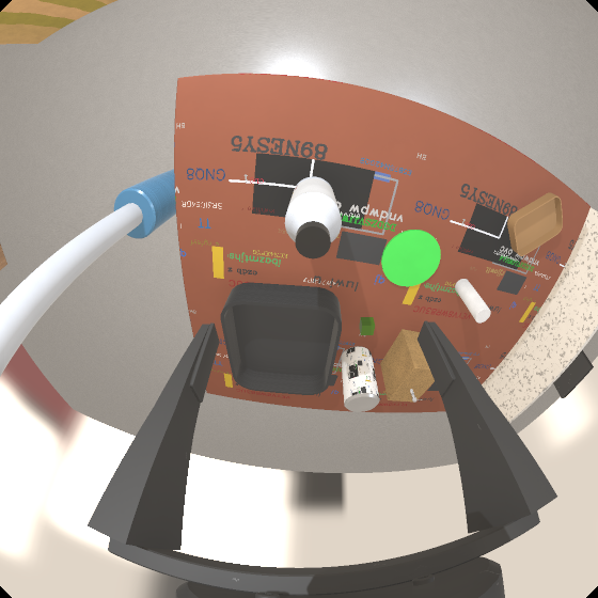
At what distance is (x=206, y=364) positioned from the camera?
0.101 metres

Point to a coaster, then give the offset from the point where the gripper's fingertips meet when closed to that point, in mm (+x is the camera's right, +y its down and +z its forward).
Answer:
(410, 257), offset (169, -82, 269)

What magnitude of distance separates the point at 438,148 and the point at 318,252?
0.255 metres

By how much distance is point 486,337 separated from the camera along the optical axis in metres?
0.491

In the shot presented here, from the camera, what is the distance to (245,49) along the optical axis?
74.8 cm

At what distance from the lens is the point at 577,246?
0.370 m

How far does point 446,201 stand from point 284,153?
24.8cm

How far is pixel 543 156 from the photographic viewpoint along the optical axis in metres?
0.848

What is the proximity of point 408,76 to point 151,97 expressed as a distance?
48.61 inches

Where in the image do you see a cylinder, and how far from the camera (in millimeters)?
[472, 300], 360 millimeters

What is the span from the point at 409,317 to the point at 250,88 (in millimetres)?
465

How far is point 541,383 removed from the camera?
449 millimetres

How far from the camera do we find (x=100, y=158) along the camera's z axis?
1.028 meters

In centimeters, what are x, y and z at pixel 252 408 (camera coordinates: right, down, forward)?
(-47.0, 110.6, 242.1)

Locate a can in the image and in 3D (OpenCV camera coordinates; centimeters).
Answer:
(359, 379), at (11.0, 14.7, 44.5)

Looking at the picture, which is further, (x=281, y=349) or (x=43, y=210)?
(x=43, y=210)

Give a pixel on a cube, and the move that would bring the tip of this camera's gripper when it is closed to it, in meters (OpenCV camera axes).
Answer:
(366, 326), offset (0.111, 0.033, 0.333)

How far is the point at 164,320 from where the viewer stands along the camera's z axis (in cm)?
175.1

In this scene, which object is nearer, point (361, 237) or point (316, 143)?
point (316, 143)

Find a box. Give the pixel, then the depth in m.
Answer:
[406,368], 0.430 m

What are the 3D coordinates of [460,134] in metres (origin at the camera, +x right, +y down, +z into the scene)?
(0.229, -0.233, 0.262)

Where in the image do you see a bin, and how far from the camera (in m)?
(282,336), 0.506 m
